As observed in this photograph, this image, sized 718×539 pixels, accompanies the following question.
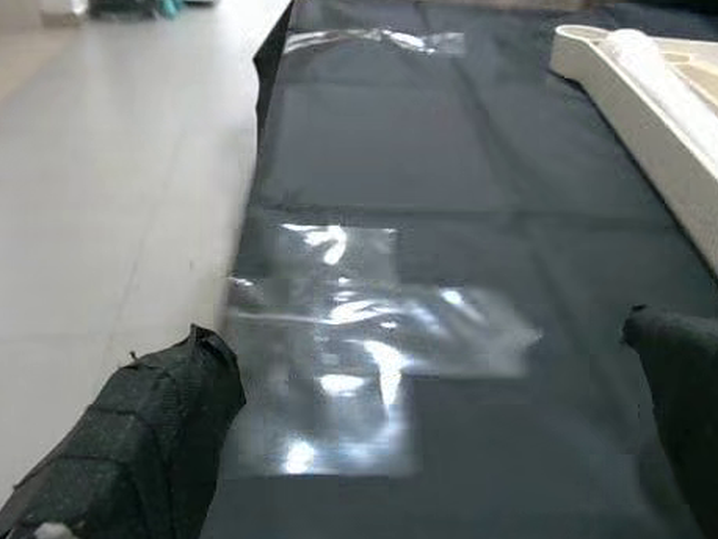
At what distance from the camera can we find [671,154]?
372 millimetres

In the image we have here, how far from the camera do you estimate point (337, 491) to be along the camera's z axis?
186mm

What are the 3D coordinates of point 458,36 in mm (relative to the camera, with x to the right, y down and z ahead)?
(101, -237, 646)

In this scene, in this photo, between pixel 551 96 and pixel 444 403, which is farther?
pixel 551 96

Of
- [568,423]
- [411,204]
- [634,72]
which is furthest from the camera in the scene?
[634,72]

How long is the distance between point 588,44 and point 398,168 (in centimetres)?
26.7

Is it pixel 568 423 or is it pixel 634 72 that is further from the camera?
pixel 634 72

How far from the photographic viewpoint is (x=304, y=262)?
0.945ft

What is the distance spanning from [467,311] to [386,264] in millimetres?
47

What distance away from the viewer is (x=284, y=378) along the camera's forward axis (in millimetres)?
224

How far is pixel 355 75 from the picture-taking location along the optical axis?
0.52 m

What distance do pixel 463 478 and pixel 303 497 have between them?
0.160 ft

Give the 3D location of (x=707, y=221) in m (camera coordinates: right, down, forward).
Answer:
(0.181, -0.025, 0.321)

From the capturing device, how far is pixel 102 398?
78mm

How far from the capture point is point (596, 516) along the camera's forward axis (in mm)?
183

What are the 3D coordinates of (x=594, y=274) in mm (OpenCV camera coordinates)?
(111, 3, 293)

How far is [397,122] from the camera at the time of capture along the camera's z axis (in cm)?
43.9

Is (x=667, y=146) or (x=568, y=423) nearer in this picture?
(x=568, y=423)

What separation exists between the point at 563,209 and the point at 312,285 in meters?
0.16

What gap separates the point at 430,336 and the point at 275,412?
7.1 cm

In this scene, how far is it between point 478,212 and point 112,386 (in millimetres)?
279

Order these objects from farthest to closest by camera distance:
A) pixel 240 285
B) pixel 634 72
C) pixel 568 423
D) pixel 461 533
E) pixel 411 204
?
pixel 634 72 > pixel 411 204 > pixel 240 285 > pixel 568 423 > pixel 461 533

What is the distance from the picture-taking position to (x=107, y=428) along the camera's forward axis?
0.236 ft
